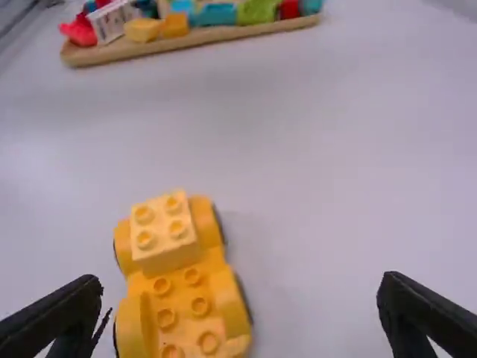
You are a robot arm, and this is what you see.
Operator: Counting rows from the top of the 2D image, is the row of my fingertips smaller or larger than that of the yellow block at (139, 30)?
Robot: The row number is larger for the fingertips.
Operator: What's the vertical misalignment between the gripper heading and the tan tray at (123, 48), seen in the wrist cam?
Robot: To bring the jaws onto the tan tray vertically in the wrist view, the gripper should travel 6.4 cm up.
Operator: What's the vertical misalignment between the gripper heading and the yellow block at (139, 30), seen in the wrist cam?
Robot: To bring the jaws onto the yellow block at (139, 30) vertically in the wrist view, the gripper should travel 8.7 cm up.
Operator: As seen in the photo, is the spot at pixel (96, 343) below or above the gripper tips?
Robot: The spot at pixel (96, 343) appears below the gripper tips in the photo.
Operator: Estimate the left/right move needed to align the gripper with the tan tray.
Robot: To line the gripper up with the tan tray, it needs to move 16.6 cm left.
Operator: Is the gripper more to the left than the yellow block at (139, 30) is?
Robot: no
